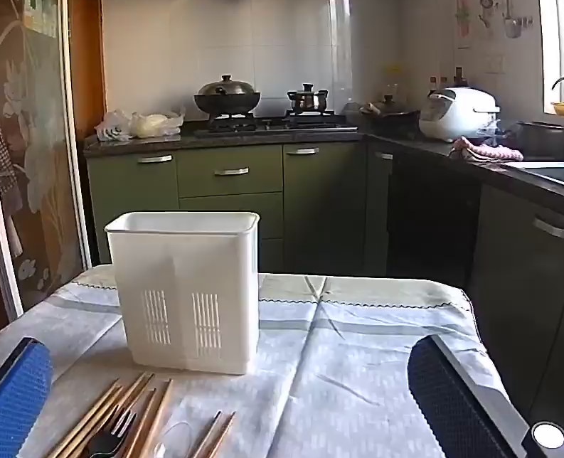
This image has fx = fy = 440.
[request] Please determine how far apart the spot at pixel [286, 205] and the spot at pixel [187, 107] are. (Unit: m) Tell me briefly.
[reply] My estimate is 0.81 m.
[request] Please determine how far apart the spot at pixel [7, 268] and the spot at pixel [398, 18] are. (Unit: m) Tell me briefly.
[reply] My estimate is 2.42 m.
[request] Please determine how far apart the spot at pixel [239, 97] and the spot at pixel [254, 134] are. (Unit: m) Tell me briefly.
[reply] My estimate is 0.22 m.
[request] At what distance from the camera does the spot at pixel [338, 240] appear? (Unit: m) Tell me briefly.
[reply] Around 2.11 m.
